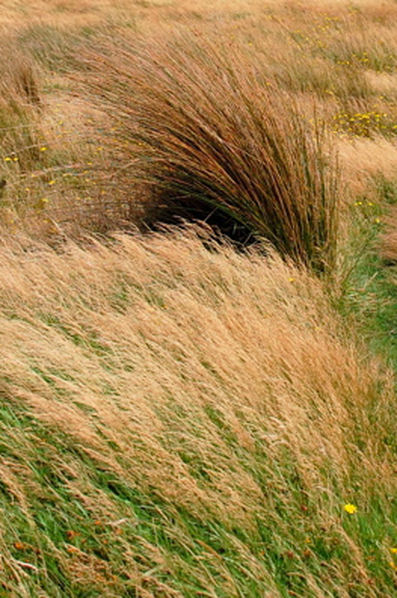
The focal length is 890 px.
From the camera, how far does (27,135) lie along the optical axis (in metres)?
6.34

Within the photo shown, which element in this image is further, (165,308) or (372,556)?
(165,308)

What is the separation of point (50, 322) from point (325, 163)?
161 centimetres

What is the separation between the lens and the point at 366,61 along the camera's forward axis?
9.63 m

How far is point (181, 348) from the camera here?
3075mm

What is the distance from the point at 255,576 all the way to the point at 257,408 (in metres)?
0.68

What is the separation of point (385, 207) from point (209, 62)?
1.65 meters

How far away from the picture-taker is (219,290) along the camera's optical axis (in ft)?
11.4

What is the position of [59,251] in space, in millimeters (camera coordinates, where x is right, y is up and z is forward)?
(-670, 237, 4374)

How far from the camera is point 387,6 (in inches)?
528

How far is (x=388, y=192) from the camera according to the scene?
18.9 ft

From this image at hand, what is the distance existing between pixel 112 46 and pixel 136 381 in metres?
2.52

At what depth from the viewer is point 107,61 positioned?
459cm

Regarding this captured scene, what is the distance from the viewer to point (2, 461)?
263 cm

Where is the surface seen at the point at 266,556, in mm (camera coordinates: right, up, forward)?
(173, -635, 2313)

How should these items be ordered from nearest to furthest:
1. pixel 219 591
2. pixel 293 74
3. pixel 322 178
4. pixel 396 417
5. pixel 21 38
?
pixel 219 591
pixel 396 417
pixel 322 178
pixel 293 74
pixel 21 38

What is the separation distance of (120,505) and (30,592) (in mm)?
349

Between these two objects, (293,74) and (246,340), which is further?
(293,74)

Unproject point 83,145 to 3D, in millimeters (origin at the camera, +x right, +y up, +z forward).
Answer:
(-698, 936, 5405)

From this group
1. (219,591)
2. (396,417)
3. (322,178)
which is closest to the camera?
(219,591)

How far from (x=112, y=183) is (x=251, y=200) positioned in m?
0.85

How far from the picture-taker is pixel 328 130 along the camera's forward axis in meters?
5.96

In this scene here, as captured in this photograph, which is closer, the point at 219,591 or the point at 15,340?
the point at 219,591
